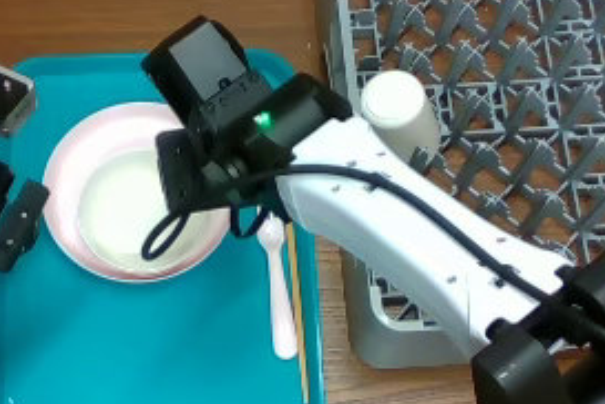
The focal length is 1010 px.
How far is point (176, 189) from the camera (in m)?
0.784
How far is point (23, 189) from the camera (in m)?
0.703
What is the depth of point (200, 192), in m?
0.788
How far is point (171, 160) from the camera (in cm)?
78.3
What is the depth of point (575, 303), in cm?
50.3
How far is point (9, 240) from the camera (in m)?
0.689
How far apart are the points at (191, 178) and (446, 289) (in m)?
0.315
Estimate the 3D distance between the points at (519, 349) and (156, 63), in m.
0.328
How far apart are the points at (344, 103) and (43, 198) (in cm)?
22.4
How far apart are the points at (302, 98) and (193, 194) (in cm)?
18.9
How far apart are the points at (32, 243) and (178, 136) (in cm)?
13.9
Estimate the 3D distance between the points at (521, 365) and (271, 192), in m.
0.207
